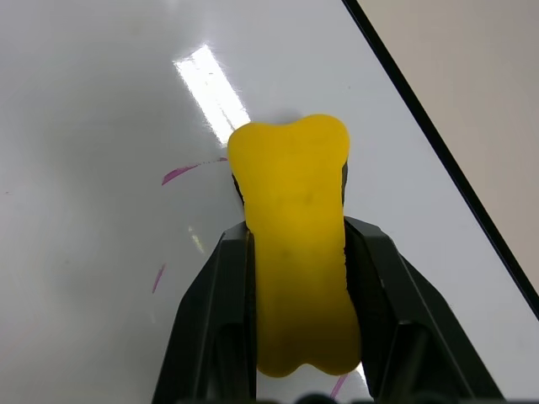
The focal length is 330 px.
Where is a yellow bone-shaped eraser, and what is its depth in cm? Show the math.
Pixel: (298, 253)
Edge pixels: (287, 123), (300, 365)
Size in the image = sqrt((300 - 287)^2 + (365 - 123)^2) = 242 px
Real size: about 6.2 cm
Distance from the camera = focal length * real size / size in the image = 330 * 6.2 / 242 = 8.5 cm
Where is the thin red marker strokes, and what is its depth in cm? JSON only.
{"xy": [173, 176], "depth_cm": 11.7}
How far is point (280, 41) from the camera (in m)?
0.121
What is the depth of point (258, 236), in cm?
8.4
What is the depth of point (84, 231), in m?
0.112
